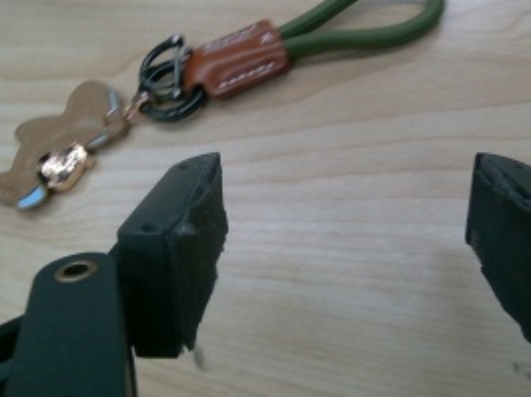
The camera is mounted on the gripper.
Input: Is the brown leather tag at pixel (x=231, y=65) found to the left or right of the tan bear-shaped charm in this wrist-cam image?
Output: right
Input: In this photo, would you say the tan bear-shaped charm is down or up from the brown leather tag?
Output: down
